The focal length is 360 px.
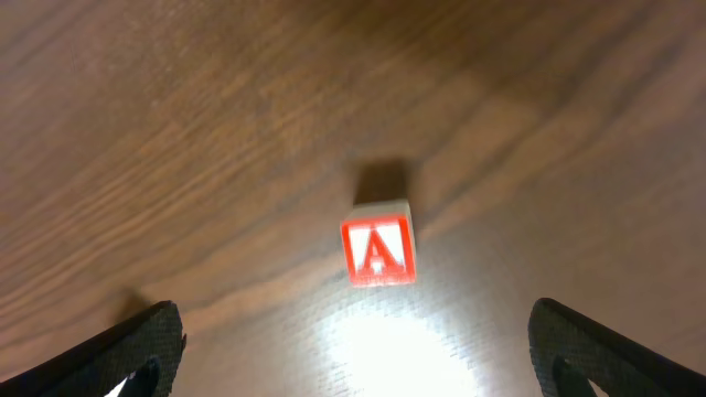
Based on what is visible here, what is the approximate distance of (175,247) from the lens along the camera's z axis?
20.3 cm

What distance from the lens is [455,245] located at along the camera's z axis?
0.572ft

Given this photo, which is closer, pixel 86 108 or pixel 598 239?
pixel 598 239

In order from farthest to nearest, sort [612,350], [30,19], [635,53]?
[30,19], [635,53], [612,350]

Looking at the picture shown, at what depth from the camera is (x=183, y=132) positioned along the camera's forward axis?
188mm

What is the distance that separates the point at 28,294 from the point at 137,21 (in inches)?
7.47

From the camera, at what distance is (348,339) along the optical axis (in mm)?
196

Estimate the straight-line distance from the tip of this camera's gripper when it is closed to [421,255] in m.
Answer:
0.091

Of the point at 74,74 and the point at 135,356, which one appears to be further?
the point at 74,74

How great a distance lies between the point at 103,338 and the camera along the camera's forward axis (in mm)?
71

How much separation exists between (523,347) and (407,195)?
97 millimetres

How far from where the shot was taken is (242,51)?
0.571 feet

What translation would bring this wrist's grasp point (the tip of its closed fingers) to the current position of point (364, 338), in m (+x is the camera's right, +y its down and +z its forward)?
(0.008, 0.042, 0.099)

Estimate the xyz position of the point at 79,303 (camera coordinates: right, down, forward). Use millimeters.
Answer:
(-171, 68, 224)

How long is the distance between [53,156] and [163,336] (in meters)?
0.183

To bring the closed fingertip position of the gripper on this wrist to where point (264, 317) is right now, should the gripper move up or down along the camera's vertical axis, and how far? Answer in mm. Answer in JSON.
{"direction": "down", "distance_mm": 33}

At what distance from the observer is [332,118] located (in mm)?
173

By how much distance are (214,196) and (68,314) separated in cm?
13.6

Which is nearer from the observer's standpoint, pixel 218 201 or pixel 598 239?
pixel 598 239

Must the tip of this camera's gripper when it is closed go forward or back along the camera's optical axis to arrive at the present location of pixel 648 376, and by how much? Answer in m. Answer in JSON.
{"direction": "back", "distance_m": 0.037}

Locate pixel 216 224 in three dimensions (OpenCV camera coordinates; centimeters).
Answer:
(-7.3, 1.5, 19.6)

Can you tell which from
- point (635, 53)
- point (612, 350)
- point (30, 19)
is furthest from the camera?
point (30, 19)

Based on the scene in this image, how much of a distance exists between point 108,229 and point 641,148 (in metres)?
0.276

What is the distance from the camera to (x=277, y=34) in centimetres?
17.0

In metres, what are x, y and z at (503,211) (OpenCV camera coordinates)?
(0.072, 0.007, 0.167)

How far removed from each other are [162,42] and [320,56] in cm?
8.3

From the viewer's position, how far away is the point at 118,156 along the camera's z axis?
0.649ft
